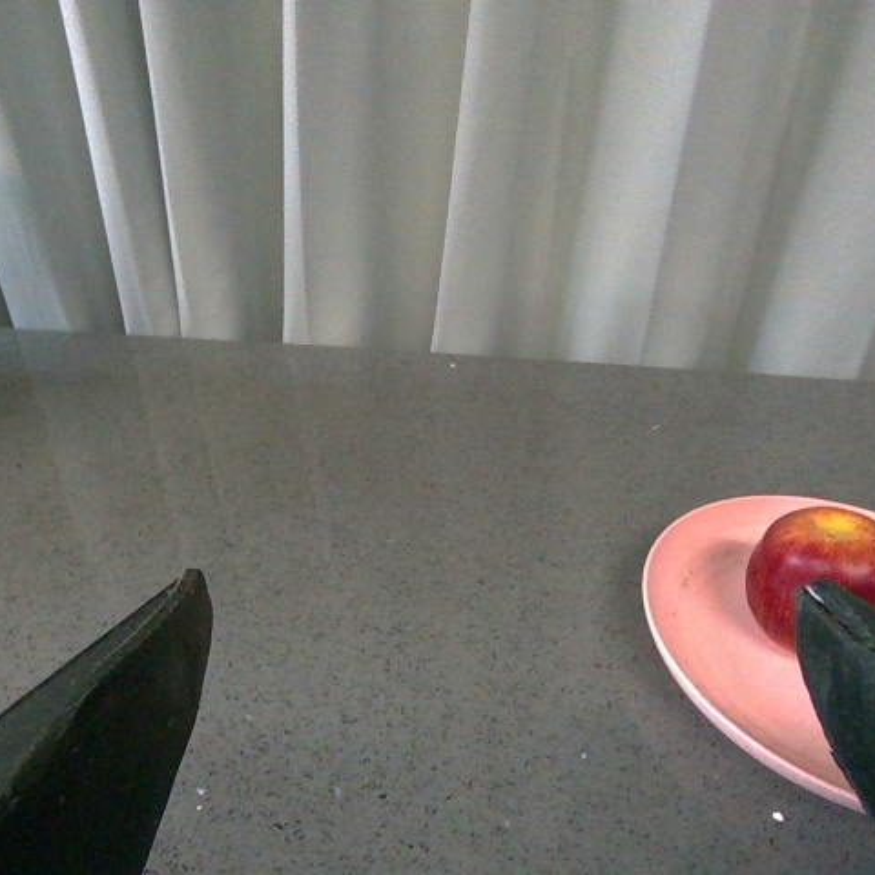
Say how far the tool tip is from the apple. About 0.335 meters
how far forward along the gripper's axis is the plate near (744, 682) relative to the finger tips About 0.190 meters
What planar nudge makes the fingers point straight at the plate? Right: 0.157 meters, then down: 0.228 meters
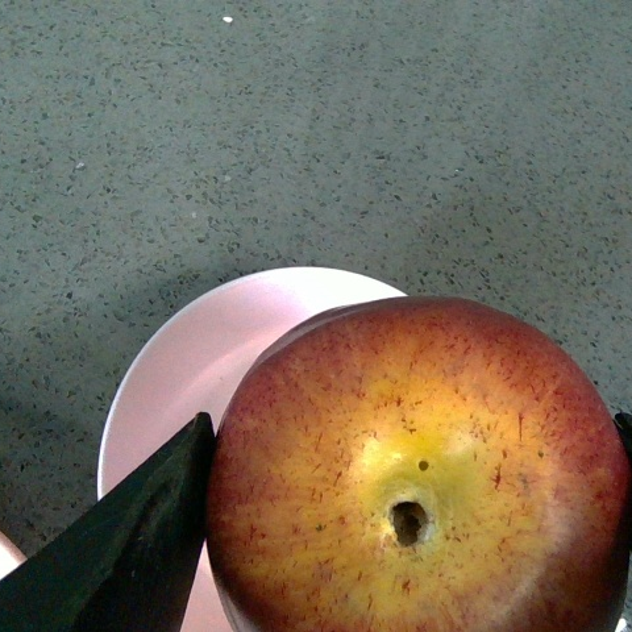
Say how far the tool tip is from the apple. About 0.028 meters
how far forward along the gripper's axis is the plate near (190, 368) relative to the finger tips About 0.059 meters
